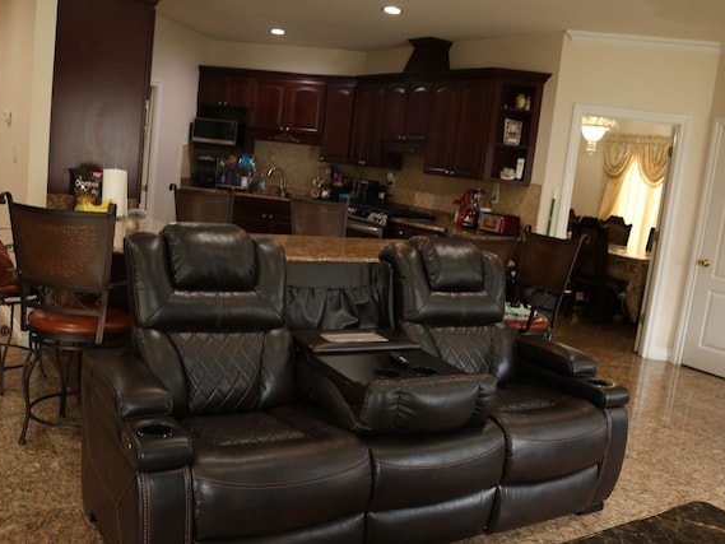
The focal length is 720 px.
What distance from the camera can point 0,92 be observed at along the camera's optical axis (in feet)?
18.6

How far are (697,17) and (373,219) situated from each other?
3536 millimetres

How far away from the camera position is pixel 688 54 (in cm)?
632

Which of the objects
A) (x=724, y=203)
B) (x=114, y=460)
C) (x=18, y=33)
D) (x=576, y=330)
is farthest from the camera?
(x=576, y=330)

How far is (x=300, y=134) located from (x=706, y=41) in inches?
177

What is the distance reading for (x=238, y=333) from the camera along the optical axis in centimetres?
296

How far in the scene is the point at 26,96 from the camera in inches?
187

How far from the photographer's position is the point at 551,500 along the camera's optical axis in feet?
10.1

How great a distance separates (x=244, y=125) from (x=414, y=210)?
2.46 m

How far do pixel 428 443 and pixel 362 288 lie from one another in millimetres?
1044

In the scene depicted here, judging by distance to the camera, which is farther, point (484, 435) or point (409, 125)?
point (409, 125)

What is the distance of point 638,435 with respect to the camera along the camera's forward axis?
456 centimetres

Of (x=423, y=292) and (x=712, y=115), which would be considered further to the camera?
(x=712, y=115)

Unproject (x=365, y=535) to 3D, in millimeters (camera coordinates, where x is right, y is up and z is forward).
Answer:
(9, -958, 2626)

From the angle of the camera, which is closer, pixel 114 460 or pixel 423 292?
pixel 114 460

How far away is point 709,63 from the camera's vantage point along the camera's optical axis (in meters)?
6.33

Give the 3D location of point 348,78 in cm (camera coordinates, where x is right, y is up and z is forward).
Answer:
(-16, 226, 844)

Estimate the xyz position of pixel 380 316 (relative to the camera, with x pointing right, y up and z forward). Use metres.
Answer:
(0.09, -0.22, 3.53)

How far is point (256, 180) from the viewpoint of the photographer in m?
9.15

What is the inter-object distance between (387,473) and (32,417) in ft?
6.34

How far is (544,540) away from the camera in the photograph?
312cm

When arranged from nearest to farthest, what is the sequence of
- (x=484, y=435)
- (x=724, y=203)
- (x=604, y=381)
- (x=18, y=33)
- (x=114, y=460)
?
1. (x=114, y=460)
2. (x=484, y=435)
3. (x=604, y=381)
4. (x=18, y=33)
5. (x=724, y=203)

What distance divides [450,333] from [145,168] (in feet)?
19.0
